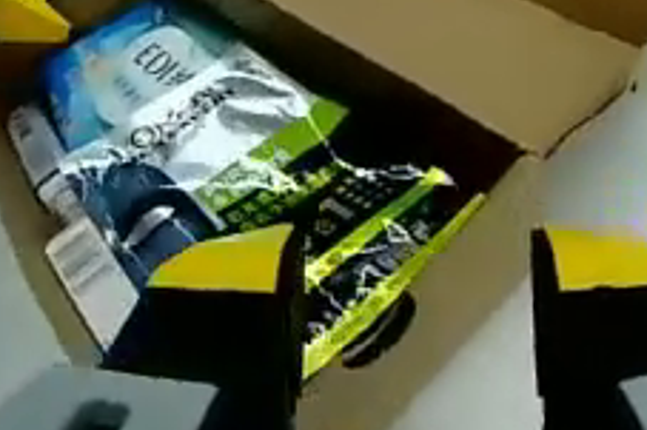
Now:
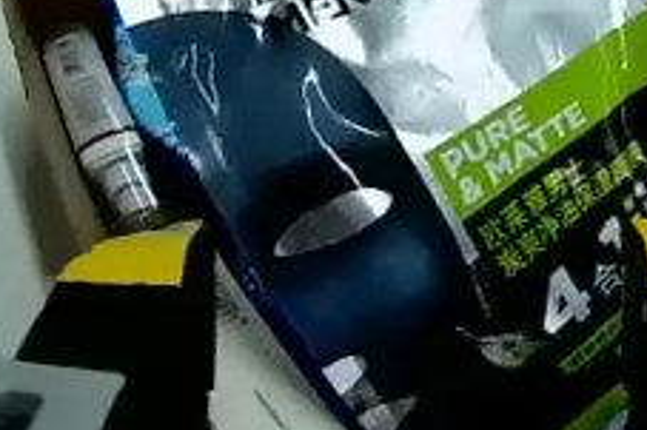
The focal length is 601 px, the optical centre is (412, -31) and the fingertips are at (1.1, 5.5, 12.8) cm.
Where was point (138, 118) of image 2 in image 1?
[74, 155]
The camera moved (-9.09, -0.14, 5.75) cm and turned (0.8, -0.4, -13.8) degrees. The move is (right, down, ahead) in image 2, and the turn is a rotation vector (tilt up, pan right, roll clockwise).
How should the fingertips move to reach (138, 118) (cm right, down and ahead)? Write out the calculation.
Same point in image 1: (74, 155)
Lens distortion: too large to triangulate
Depth by eye ≈ 21.9 cm
Right of the camera ≈ -11.1 cm
Down from the camera ≈ 6.0 cm
Offset = (right, down, depth) - fingertips = (-11.1, 6.0, 21.9) - (1.1, 5.5, 12.8) = (-12.2, 0.5, 9.1) cm
Between the fingers? no
